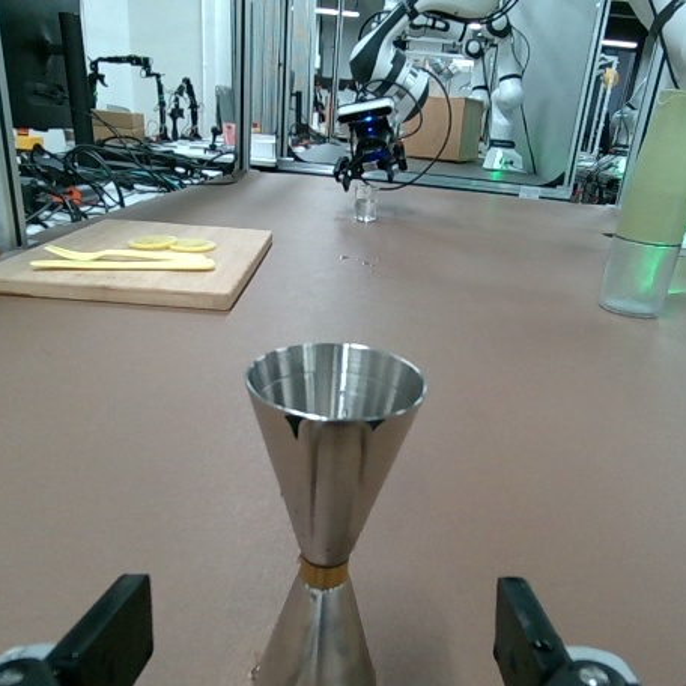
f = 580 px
The sideways and vertical offset from the gripper's axis to the jigger at (331, 513) is 0.1 inches right and 1.0 inches up.
